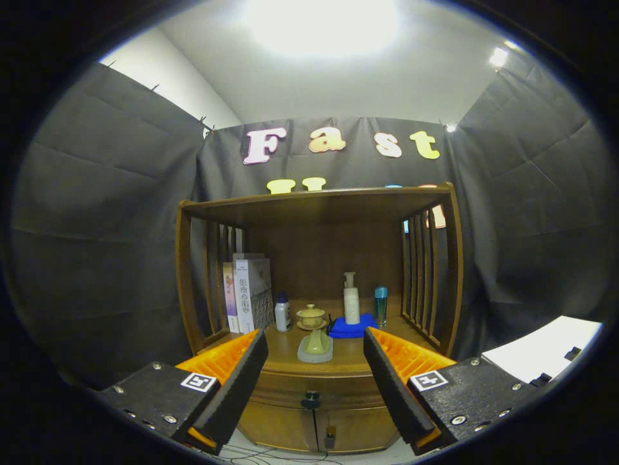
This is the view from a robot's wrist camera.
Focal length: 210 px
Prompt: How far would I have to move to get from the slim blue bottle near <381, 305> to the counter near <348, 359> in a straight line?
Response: 22.4 cm

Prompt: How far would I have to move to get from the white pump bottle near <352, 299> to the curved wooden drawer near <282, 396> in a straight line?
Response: 35.7 cm

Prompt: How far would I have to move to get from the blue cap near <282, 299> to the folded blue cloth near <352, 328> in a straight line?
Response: 21.2 cm

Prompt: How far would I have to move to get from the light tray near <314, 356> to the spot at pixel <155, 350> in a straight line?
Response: 86.1 cm

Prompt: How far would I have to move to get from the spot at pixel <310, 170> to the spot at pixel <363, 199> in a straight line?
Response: 91.1 cm

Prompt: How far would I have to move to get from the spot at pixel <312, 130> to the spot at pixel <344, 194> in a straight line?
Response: 119.9 cm

